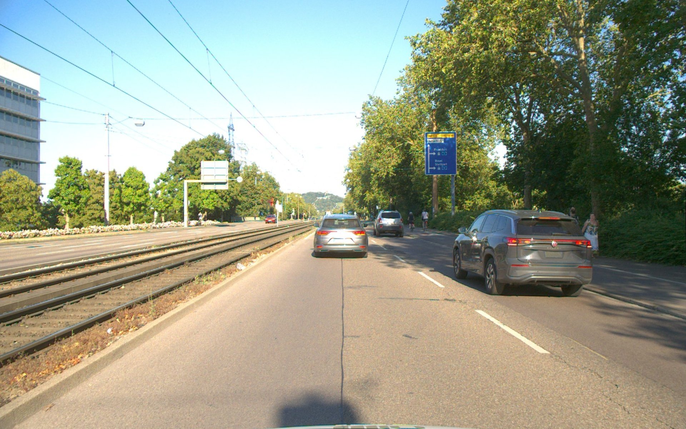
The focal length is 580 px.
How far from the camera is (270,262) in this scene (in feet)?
56.3

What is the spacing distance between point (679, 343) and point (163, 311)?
7.04m

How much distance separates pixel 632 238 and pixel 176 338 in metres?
16.3

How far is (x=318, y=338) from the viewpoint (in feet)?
23.0

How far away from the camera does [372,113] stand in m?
56.1

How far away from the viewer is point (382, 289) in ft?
38.0

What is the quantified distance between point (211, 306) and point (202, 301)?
12.1 inches

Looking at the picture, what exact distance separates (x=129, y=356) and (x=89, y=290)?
625cm

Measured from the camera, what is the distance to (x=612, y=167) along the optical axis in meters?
22.2

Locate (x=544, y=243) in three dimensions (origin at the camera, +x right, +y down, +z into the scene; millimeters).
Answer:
(3374, 527, 9933)

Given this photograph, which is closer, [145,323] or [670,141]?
[145,323]

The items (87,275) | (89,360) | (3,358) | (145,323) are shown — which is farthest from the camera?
(87,275)

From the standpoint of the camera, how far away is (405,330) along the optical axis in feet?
25.1

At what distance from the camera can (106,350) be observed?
575 cm

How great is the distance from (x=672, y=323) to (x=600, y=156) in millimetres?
13813

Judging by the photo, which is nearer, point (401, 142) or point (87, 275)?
point (87, 275)

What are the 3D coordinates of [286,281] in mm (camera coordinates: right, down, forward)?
(-1380, 1477, 12743)

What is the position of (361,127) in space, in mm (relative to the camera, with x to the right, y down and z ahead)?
(1286, -8198, 59038)

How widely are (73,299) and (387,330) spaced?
6.62 metres

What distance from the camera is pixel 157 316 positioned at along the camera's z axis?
27.3 feet

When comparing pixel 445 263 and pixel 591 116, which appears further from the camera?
pixel 591 116

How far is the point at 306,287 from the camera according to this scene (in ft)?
38.2

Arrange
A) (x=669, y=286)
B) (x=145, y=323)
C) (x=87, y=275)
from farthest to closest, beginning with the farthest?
(x=87, y=275), (x=669, y=286), (x=145, y=323)
